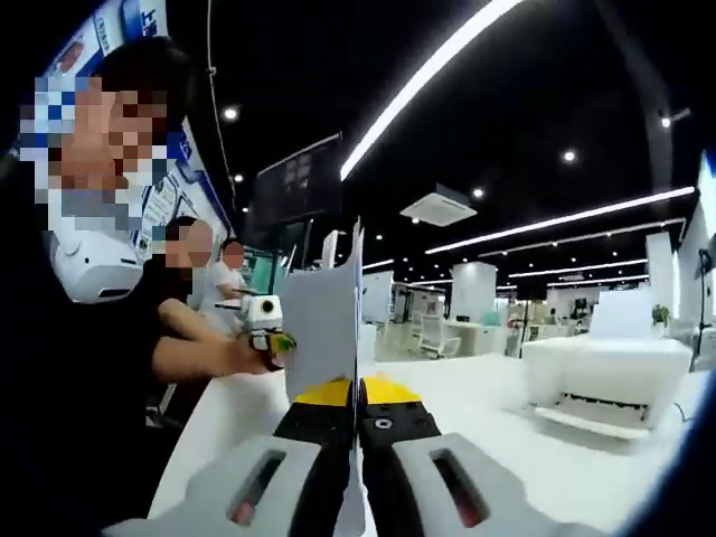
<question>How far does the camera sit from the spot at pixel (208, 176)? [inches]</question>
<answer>Close to 113.2in.</answer>
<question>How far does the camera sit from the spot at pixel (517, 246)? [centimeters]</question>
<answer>Roughly 464.6cm from the viewpoint.</answer>
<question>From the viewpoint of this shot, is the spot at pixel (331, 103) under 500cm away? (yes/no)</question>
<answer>yes</answer>
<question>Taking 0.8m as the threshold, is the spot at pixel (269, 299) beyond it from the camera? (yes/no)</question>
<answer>no</answer>
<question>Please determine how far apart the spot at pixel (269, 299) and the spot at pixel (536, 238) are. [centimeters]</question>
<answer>Around 569.2cm.</answer>
